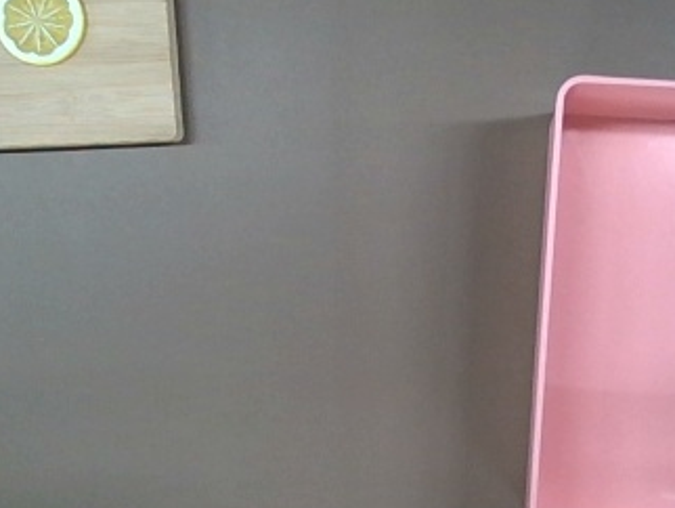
the spot at pixel (349,106) z-depth - 58.0 centimetres
sensor-to-spot at pixel (45,252) distance - 61.7 centimetres
measured depth of the spot at pixel (390,500) - 59.6 centimetres
the spot at pixel (437,215) z-depth - 57.7 centimetres
depth of the spot at pixel (388,175) - 58.0 centimetres
depth of the spot at pixel (369,74) - 57.7 centimetres
